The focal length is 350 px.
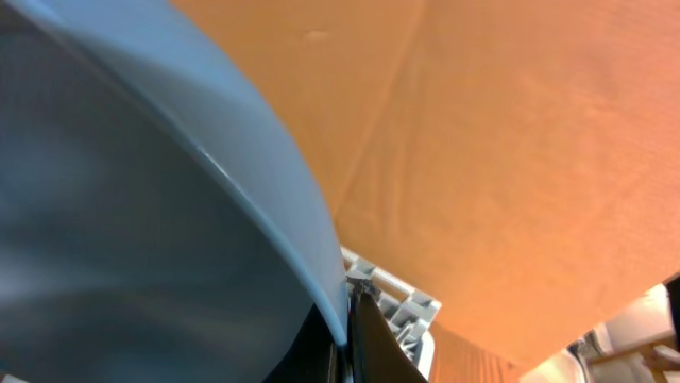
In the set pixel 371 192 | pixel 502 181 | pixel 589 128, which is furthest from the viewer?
pixel 371 192

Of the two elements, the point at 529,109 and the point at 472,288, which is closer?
the point at 529,109

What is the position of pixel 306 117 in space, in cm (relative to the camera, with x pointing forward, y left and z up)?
(48.5, 4.3, 10.2)

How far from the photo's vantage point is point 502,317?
540mm

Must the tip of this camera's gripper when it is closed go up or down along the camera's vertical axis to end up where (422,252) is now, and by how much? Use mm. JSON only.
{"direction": "down", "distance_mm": 61}

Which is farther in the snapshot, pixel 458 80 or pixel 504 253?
pixel 504 253

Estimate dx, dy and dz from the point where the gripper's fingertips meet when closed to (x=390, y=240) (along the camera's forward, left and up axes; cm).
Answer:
(44.5, -8.4, -4.5)

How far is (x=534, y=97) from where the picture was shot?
36.7cm

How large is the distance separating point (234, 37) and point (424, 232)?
384mm

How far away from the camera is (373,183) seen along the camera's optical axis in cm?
49.7

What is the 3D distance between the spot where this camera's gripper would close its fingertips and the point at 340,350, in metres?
0.031

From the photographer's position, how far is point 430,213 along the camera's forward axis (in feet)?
1.597

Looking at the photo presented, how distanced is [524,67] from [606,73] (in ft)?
0.243

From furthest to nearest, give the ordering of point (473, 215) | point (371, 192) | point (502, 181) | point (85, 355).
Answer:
point (371, 192) → point (473, 215) → point (502, 181) → point (85, 355)

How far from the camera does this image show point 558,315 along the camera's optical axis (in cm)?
50.1

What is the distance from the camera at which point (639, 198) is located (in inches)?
15.04

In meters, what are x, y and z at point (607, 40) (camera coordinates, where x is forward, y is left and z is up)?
(0.323, -0.256, 0.141)

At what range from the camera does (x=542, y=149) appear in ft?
1.280

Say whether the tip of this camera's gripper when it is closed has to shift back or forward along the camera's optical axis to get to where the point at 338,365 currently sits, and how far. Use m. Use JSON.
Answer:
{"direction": "back", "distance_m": 0.034}

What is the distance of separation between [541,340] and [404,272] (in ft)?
0.775

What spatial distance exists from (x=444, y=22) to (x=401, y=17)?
47 millimetres

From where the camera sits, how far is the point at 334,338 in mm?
66

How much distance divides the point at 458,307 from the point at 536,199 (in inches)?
9.12

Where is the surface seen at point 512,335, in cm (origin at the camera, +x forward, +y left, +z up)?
(55.1, -28.3, -23.4)

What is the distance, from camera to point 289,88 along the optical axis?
0.473 meters

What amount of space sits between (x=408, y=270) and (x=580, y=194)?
0.862 ft
